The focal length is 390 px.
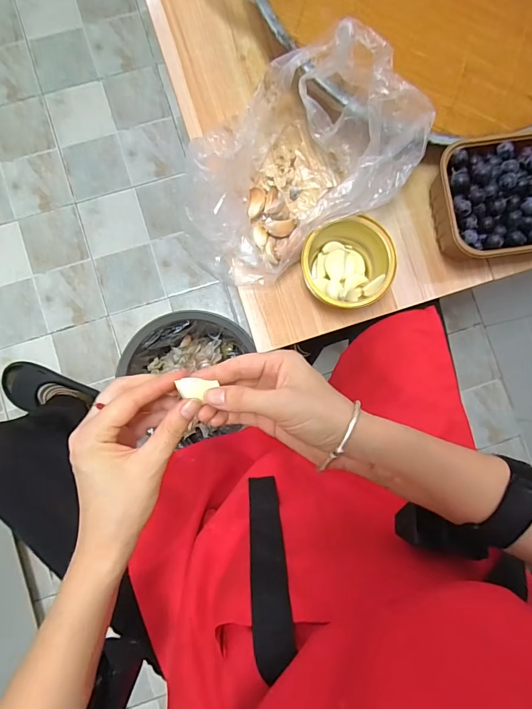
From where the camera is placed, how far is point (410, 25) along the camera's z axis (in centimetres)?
41.8

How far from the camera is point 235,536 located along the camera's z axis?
414 mm

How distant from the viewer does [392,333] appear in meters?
0.46

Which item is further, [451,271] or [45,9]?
[45,9]

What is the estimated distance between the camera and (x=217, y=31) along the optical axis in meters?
0.47

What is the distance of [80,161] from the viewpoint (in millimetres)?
1007

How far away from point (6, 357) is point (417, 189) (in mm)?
978

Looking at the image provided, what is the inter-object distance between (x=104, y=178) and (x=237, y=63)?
2.152 feet

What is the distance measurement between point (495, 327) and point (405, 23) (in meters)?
0.71

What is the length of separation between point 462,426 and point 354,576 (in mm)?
231

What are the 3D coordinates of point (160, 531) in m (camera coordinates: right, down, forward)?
(-0.124, 0.208, 0.460)

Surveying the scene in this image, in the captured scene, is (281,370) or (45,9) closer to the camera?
(281,370)

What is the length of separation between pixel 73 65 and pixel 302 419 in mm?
1230

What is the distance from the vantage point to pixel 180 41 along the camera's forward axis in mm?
471

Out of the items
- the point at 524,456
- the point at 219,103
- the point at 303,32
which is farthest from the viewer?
the point at 524,456

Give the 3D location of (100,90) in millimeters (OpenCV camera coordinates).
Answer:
(-431, -688, 1017)

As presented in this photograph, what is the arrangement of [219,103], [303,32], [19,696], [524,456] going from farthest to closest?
[524,456] > [219,103] > [303,32] > [19,696]

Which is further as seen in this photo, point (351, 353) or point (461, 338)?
point (461, 338)

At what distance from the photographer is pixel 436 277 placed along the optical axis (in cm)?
47.1

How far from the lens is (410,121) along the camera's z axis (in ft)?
1.24

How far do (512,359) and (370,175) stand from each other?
71.5 cm

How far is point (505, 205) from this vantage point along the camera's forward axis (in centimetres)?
41.0

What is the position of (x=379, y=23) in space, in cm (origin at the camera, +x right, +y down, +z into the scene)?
(12.2, -35.4, 41.7)
